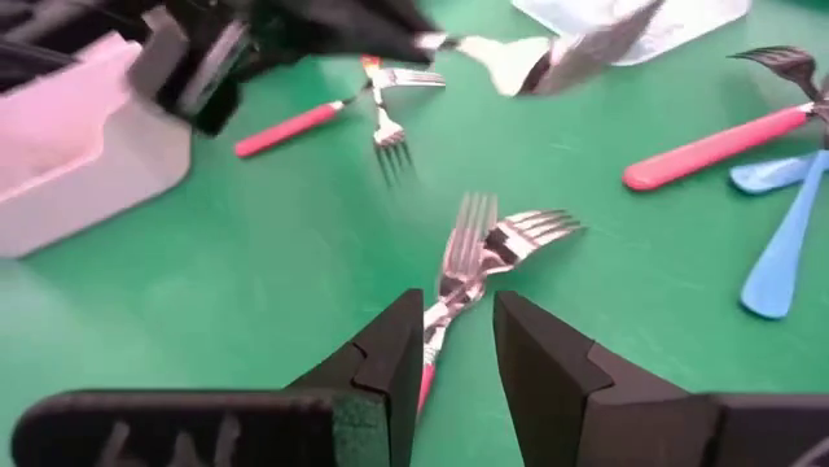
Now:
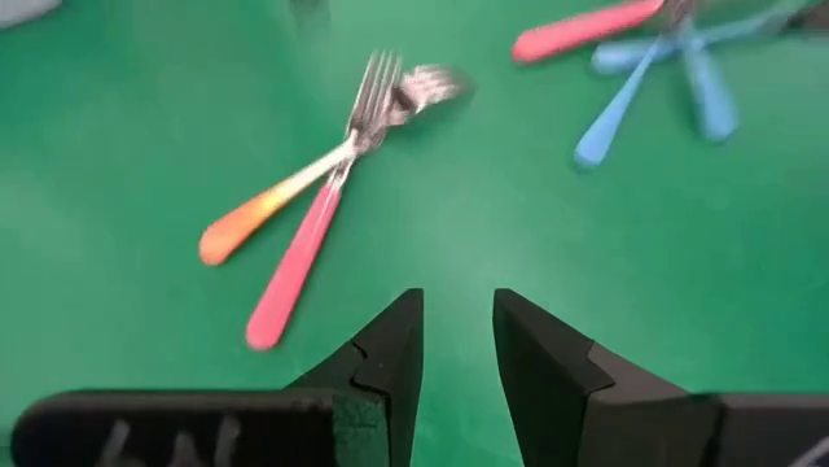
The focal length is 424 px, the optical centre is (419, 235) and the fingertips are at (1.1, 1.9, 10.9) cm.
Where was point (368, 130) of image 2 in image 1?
[463, 285]
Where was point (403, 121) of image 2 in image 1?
[506, 269]
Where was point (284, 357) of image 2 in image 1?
out of view
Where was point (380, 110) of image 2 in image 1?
[476, 261]
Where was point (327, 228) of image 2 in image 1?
[425, 398]
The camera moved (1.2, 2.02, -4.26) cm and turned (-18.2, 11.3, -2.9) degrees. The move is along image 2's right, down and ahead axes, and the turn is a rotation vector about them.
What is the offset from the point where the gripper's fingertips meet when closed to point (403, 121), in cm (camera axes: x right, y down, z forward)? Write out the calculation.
Same point in image 1: (506, 269)
Lens distortion: small
Corrected for the turn = (506, 269) rotated by (18.2, -11.3, 2.9) degrees = (423, 135)
Parallax in x = 423 - 403 = 20 px
Pixels from centre = 423 - 419 = 4 px
Depth = (focal length × move right - pixels from centre × move ahead) / parallax = (424 × 1.2 - 4 × (-4.26)) / 20 = (508.8 - (-17.04)) / 20 = 525.84 / 20 = 26.3 cm
Right of the camera = (x - centre x) × depth / focal length = (403 - 419) × 26.3 / 424 = -1.0 cm
Down from the camera = (y - centre y) × depth / focal length = (121 - 235) × 26.3 / 424 = -7.1 cm
Offset = (right, down, depth) - fingertips = (-1.0, -7.1, 26.3) - (1.1, 1.9, 10.9) = (-2.1, -9.0, 15.4) cm
Between the fingers? no
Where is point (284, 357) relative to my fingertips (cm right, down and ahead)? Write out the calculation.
Same point in image 1: out of view, so can't triangulate
Depth by eye ≈ 23.1 cm
Right of the camera = (x - centre x) × depth / focal length = (284 - 419) × 23.1 / 424 = -7.4 cm
Down from the camera = (y - centre y) × depth / focal length = (357 - 235) × 23.1 / 424 = 6.6 cm
Offset = (right, down, depth) - fingertips = (-7.4, 6.6, 23.1) - (1.1, 1.9, 10.9) = (-8.5, 4.7, 12.2) cm
Between the fingers? no
